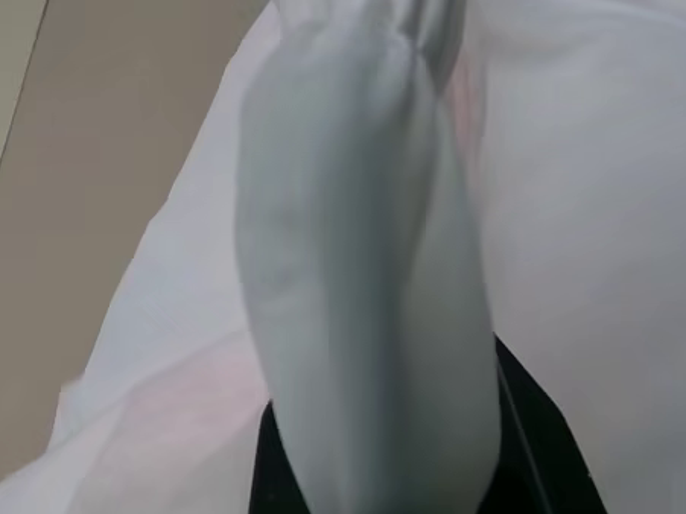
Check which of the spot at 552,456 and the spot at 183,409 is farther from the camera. spot at 183,409
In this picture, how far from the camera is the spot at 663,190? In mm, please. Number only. 187
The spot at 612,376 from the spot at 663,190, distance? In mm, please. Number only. 64
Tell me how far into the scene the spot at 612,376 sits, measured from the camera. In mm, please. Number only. 165
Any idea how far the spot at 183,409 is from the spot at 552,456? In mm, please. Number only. 137
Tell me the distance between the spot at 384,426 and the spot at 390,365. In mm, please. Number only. 9
